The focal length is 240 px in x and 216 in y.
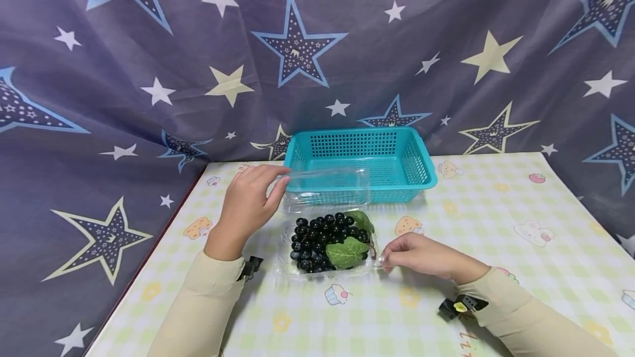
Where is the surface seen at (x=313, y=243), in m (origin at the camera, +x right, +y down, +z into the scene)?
(-0.025, 0.149, 0.499)

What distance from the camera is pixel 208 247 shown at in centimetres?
37.0

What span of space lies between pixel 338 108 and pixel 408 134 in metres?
0.221

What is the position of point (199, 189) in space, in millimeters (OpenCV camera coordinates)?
(-377, 37, 725)

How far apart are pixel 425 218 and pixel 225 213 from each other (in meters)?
0.447

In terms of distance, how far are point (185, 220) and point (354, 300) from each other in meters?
0.484

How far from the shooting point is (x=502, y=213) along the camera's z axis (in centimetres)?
56.8

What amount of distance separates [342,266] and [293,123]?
0.424 metres

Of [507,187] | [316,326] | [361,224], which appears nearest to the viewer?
[316,326]

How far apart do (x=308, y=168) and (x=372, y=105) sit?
277 millimetres

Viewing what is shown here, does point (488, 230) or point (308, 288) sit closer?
point (308, 288)

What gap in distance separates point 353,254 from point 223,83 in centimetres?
50.4

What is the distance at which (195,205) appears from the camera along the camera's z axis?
68.7 centimetres

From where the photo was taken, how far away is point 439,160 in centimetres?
73.0

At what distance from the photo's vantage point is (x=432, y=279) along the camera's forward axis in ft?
1.537

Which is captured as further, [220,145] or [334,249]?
[220,145]

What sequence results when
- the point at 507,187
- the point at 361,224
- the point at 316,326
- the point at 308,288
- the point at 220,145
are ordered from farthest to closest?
the point at 220,145 > the point at 507,187 > the point at 361,224 > the point at 308,288 > the point at 316,326

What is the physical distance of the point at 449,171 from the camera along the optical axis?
685 mm

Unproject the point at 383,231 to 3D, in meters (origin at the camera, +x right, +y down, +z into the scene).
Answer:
(0.134, 0.134, 0.554)

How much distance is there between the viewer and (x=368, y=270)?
1.615 feet

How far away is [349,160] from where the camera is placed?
0.753 metres

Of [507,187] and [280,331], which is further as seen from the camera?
[507,187]

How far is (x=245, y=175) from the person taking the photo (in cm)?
39.2
